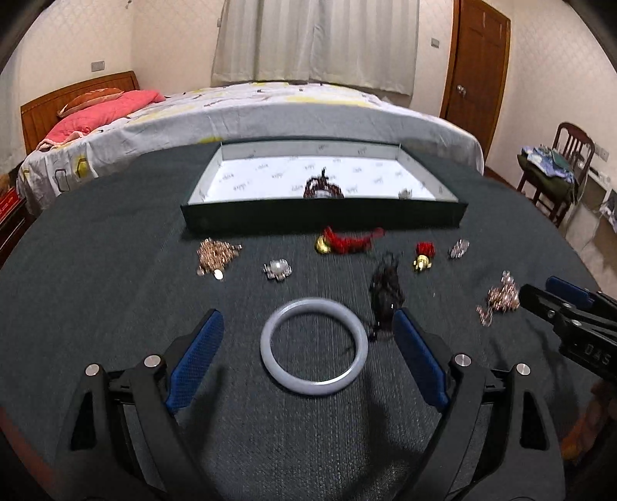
camera depth of point (193, 385)	70 mm
depth to point (423, 60)	1411 mm
lens-to-point (346, 410) distance	115 mm
depth separation point (353, 314) to point (321, 166)	206 mm
viewer distance to point (474, 221)	280 mm
point (345, 436) depth	103 mm
